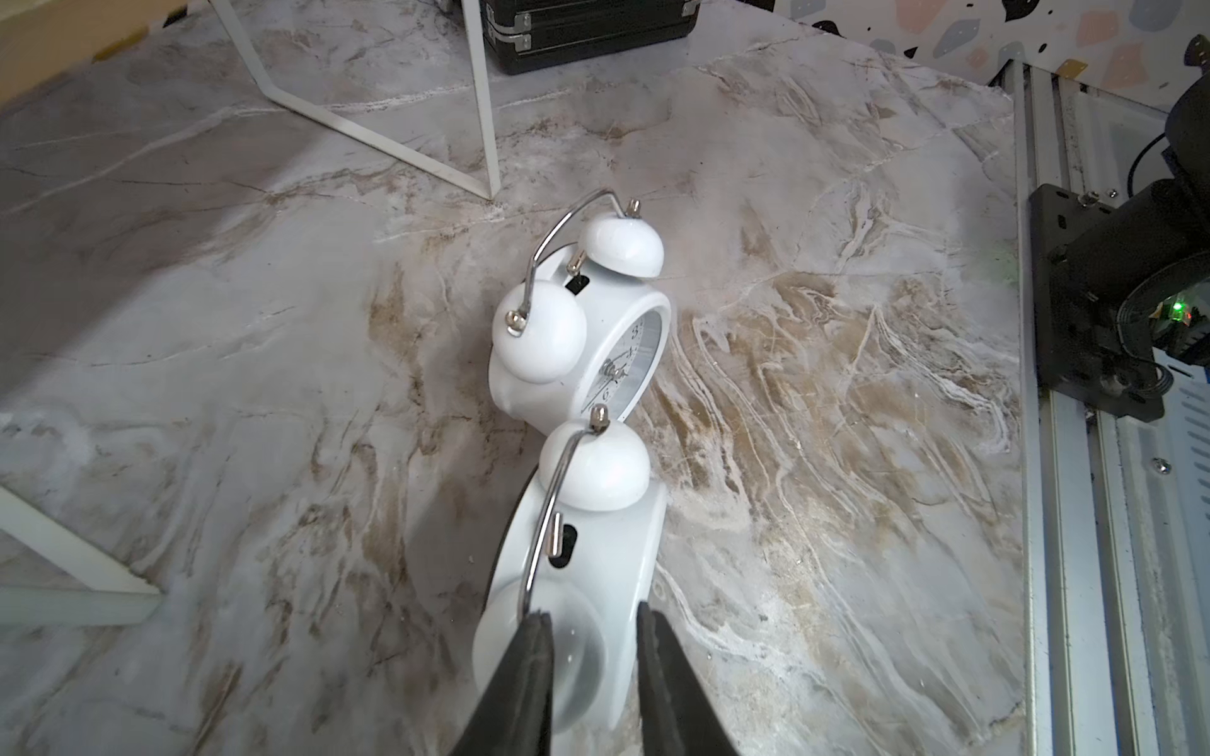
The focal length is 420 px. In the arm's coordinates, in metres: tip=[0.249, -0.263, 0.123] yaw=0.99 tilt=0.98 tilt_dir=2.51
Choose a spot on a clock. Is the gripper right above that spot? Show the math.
Clock: at (581, 324)
Going straight down, the gripper lands at: (594, 634)
Gap right in the picture ≈ -0.005 m
Gap up in the picture ≈ 0.091 m
Picture right, in the arm's axes = (cos(yaw), sin(yaw)) = (cos(0.99), sin(0.99)) = (0.549, 0.836)
Picture up, in the arm's axes = (-sin(yaw), cos(yaw)) = (-0.836, 0.549)
Move = gap right · picture right + gap up · picture up = -0.005 · (0.549, 0.836) + 0.091 · (-0.836, 0.549) = (-0.079, 0.046) m
Goal = tip + move = (0.249, -0.263) + (-0.079, 0.046) = (0.170, -0.217) m
Length of the move = √((-0.079)² + 0.046²) = 0.091 m
Lined up (within 0.02 m)? 0.091 ≥ 0.02, so no
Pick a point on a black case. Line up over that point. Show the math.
Black case: at (535, 33)
Going straight down, the gripper lands at: (594, 634)
Gap right in the picture ≈ -0.045 m
Gap up in the picture ≈ 0.406 m
Picture right, in the arm's axes = (cos(yaw), sin(yaw)) = (cos(0.99), sin(0.99)) = (0.549, 0.836)
Picture up, in the arm's axes = (-sin(yaw), cos(yaw)) = (-0.836, 0.549)
Move = gap right · picture right + gap up · picture up = -0.045 · (0.549, 0.836) + 0.406 · (-0.836, 0.549) = (-0.364, 0.185) m
Goal = tip + move = (0.249, -0.263) + (-0.364, 0.185) = (-0.115, -0.078) m
Length of the move = √((-0.364)² + 0.185²) = 0.408 m
Lined up before moving (within 0.02 m)? 0.408 ≥ 0.02, so no
